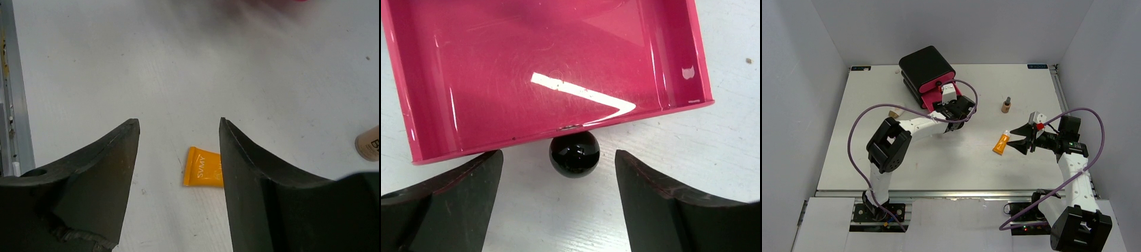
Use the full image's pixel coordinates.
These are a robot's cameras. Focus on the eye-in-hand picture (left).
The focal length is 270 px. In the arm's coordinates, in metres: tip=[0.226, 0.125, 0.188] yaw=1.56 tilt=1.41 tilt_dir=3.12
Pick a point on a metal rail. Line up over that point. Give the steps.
Metal rail: pixel (2, 65)
Where the gripper would land: (170, 187)
Gap right in the image ≈ -0.241 m
Gap up in the image ≈ 0.156 m
Image right, in the arm's axes = (cos(yaw), sin(yaw)) = (cos(1.56), sin(1.56)) = (0.011, 1.000)
Image up, in the arm's axes = (-sin(yaw), cos(yaw)) = (-1.000, 0.011)
Move = gap right * image right + gap up * image up = -0.241 * (0.011, 1.000) + 0.156 * (-1.000, 0.011) = (-0.159, -0.239) m
New position = tip + move = (0.226, 0.125) + (-0.159, -0.239) = (0.067, -0.114) m
Length of the move = sqrt((-0.159)^2 + (-0.239)^2) = 0.287 m
Already lined up (within 0.02 m)? 0.287 >= 0.02, so no
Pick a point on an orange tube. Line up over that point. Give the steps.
Orange tube: pixel (202, 169)
Where the gripper would land: (170, 187)
Gap right in the image ≈ 0.034 m
Gap up in the image ≈ 0.016 m
Image right, in the arm's axes = (cos(yaw), sin(yaw)) = (cos(1.56), sin(1.56)) = (0.011, 1.000)
Image up, in the arm's axes = (-sin(yaw), cos(yaw)) = (-1.000, 0.011)
Move = gap right * image right + gap up * image up = 0.034 * (0.011, 1.000) + 0.016 * (-1.000, 0.011) = (-0.016, 0.034) m
New position = tip + move = (0.226, 0.125) + (-0.016, 0.034) = (0.210, 0.159) m
Length of the move = sqrt((-0.016)^2 + 0.034^2) = 0.038 m
Already lined up (within 0.02 m)? 0.038 >= 0.02, so no
